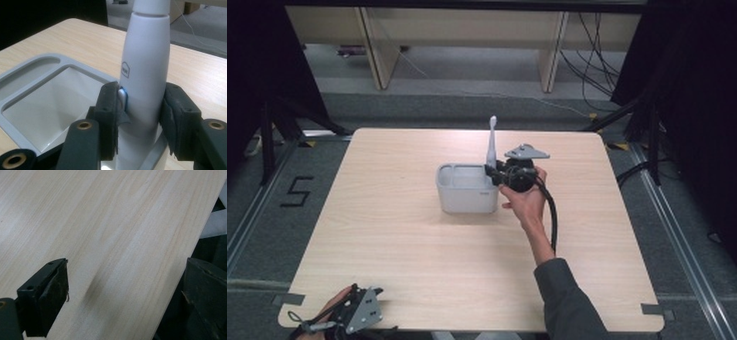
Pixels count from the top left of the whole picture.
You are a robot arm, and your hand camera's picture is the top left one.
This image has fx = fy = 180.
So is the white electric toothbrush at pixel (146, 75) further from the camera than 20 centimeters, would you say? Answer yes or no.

No.

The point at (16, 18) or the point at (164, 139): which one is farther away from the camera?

The point at (16, 18).

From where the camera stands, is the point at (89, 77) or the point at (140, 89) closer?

The point at (140, 89).

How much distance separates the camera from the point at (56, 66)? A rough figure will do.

17 centimeters.

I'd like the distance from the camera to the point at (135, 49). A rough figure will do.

8 centimeters.

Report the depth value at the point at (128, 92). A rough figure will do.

9 centimeters.

